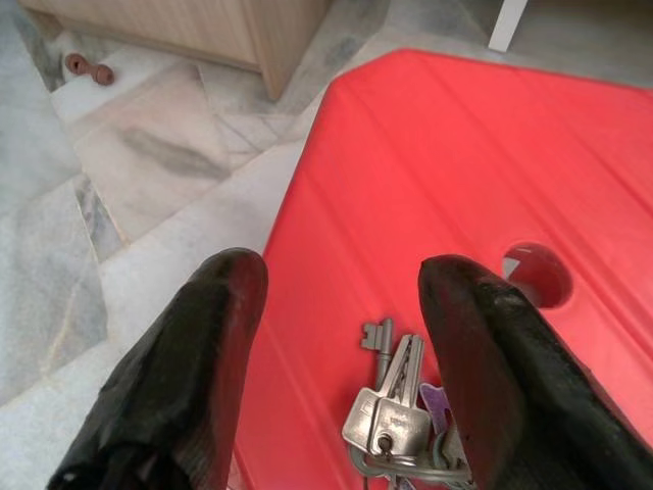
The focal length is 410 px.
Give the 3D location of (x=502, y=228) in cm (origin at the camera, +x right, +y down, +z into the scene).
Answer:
(8.7, -0.5, 20.0)

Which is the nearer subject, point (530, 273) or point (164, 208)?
point (530, 273)

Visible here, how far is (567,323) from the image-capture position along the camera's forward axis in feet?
0.587

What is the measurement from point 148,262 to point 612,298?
68.1 centimetres

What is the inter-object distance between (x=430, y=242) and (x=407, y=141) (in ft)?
0.196

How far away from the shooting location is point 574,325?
17.9 centimetres

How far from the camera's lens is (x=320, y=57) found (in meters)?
0.855

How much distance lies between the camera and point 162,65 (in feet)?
2.893

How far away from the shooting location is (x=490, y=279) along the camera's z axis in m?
0.076

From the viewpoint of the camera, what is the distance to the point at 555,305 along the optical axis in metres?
0.190

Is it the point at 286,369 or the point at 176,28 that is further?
the point at 176,28

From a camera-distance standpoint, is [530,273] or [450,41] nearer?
[530,273]

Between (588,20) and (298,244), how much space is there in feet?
3.215

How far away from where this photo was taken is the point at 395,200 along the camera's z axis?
0.689 ft

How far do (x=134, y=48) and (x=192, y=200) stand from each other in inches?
16.61

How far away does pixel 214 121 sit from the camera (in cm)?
81.5

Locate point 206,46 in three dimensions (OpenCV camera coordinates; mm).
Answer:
(-213, -350, 748)
